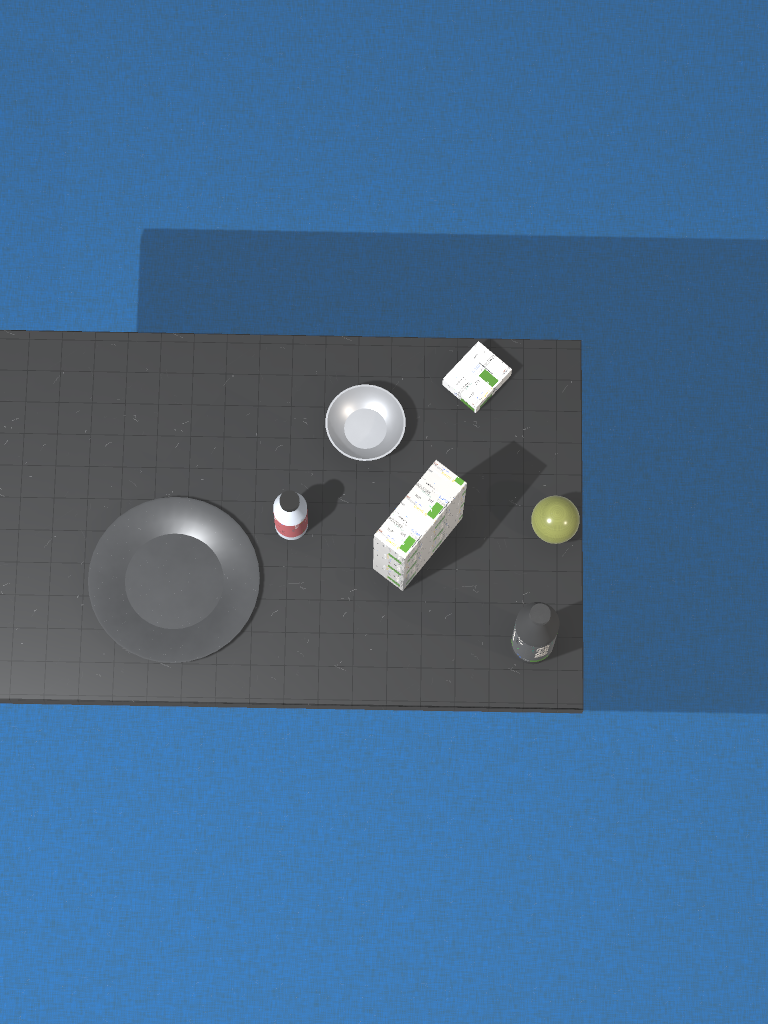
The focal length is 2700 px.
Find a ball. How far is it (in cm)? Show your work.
Location: (555, 519)
Edges: (538, 503), (571, 536)
Span in pixels = sqrt((571 - 538)^2 + (536 - 503)^2) = 47 px
Physical span ≈ 7.1 cm
Depth = focal length * physical span / span in pixels = 2700 * 7.1 / 47 = 407.9 cm
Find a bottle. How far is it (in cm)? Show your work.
Location: (535, 632)
Edges: (514, 627), (555, 638)
Span in pixels = sqrt((555 - 514)^2 + (638 - 627)^2) = 42 px
Physical span ≈ 6.1 cm
Depth = focal length * physical span / span in pixels = 2700 * 6.1 / 42 = 392.1 cm
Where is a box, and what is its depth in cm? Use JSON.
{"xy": [419, 525], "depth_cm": 394.2}
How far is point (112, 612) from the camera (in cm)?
408.4
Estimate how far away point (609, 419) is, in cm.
517.7
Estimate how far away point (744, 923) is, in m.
4.910
